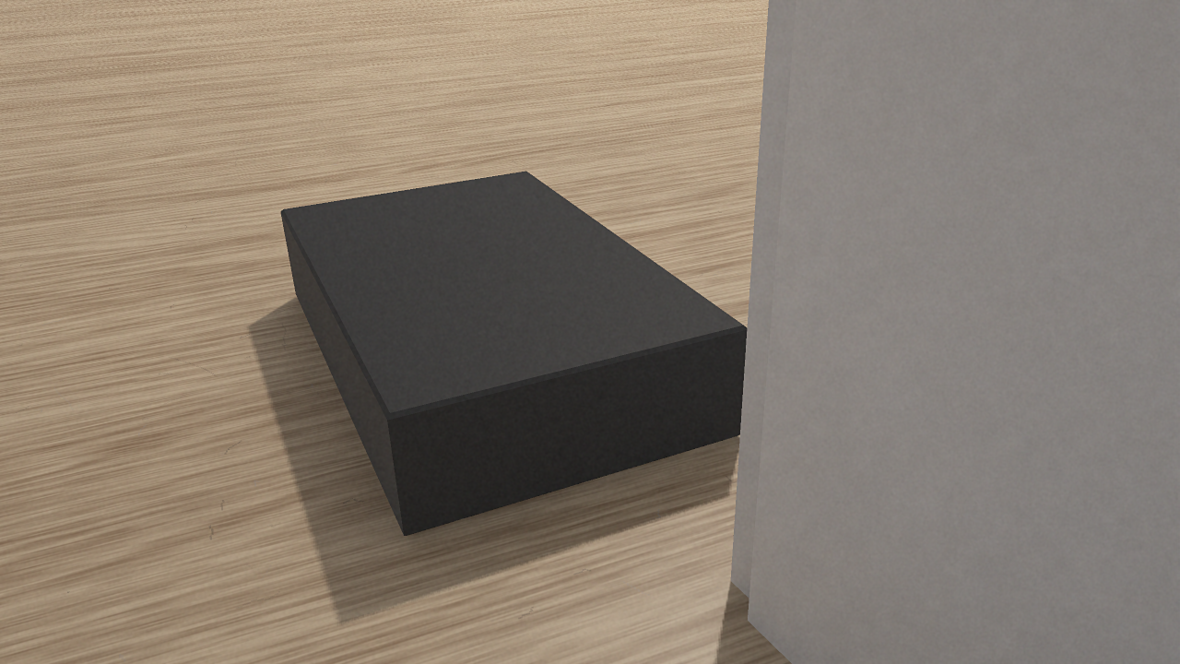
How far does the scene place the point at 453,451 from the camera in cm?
16.7

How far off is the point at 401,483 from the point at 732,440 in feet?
0.238

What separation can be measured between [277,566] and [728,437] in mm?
94

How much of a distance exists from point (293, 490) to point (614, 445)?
66mm

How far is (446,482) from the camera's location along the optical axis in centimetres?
16.9

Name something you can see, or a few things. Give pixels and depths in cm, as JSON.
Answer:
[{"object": "box", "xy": [506, 344], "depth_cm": 18.1}]

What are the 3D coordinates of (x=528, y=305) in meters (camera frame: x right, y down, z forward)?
(-0.013, -0.006, 0.196)

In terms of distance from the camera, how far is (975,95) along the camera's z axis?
89 mm

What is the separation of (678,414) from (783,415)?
2.36 inches

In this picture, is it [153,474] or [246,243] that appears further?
[246,243]

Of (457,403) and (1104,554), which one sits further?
(457,403)

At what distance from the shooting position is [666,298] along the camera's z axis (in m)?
0.198

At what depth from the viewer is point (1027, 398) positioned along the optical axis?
0.092 meters

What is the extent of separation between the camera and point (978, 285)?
94mm

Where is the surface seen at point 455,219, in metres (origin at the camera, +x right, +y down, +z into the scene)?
(-0.036, -0.030, 0.245)

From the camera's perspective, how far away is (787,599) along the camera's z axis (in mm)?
139

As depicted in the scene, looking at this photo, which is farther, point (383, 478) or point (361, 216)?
point (361, 216)

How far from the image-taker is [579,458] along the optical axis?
18.1 cm
